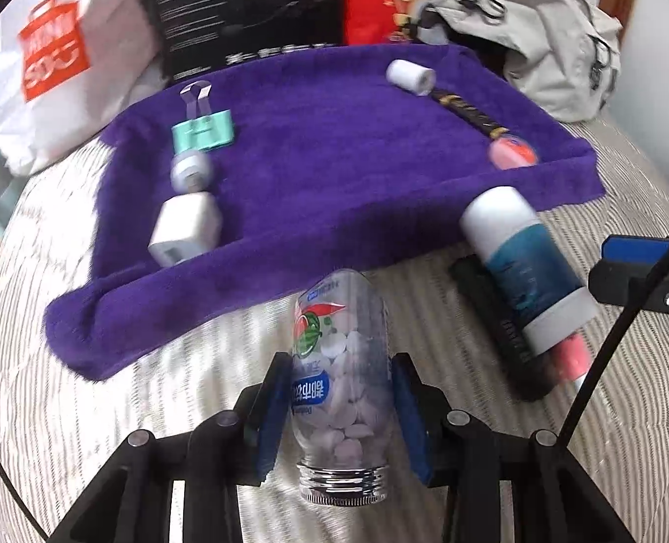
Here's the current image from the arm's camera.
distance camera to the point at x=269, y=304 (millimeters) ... 140
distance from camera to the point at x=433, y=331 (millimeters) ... 132
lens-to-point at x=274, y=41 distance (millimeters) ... 265
